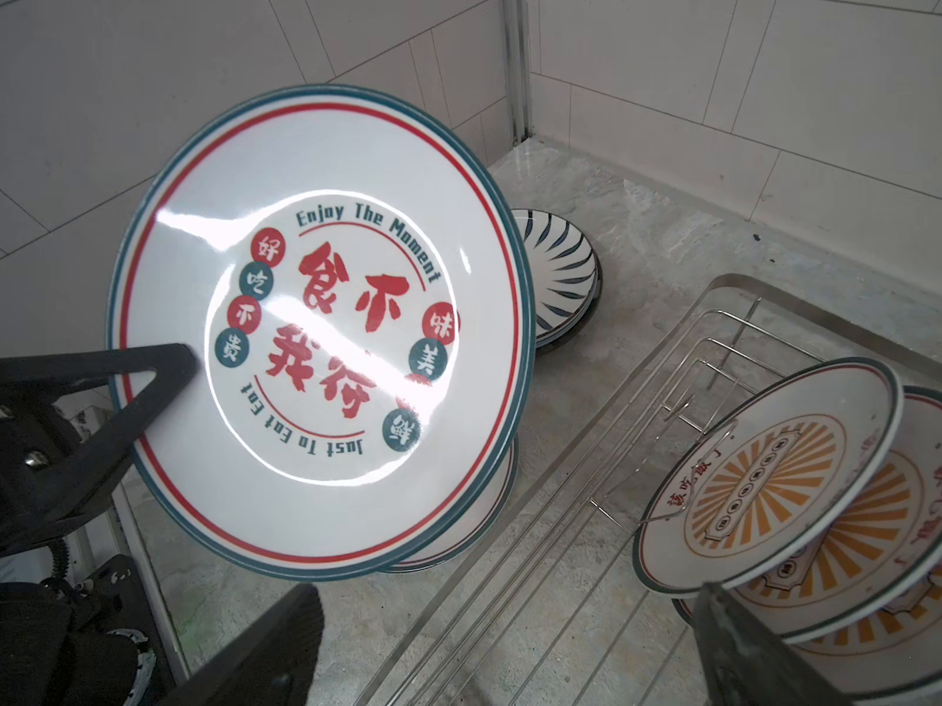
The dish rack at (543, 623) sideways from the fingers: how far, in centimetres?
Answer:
Right by 3.2 centimetres.
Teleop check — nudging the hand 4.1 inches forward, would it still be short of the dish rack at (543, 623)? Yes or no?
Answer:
Yes.
